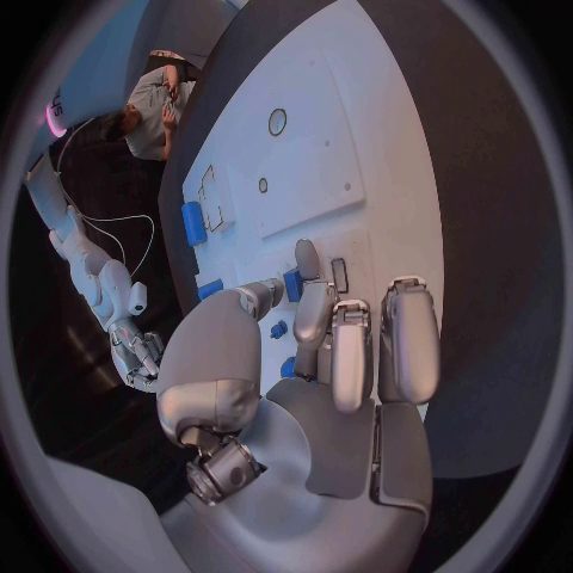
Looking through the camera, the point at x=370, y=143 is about 0.088 m away.
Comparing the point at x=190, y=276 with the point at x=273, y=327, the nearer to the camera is the point at x=273, y=327.
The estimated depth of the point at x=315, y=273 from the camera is 0.127 m.
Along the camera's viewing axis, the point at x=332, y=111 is 0.092 m out.
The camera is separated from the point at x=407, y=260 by 0.095 m.
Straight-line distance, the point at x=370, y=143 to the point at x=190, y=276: 0.421 m.
